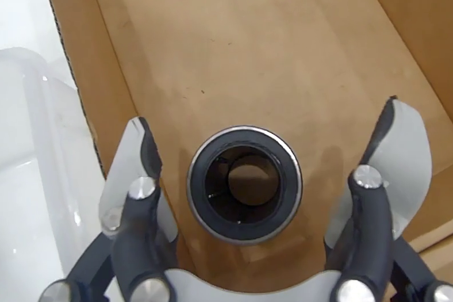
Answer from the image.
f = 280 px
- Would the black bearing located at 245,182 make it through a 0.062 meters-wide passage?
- yes
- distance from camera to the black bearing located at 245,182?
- Close to 7.2 inches.
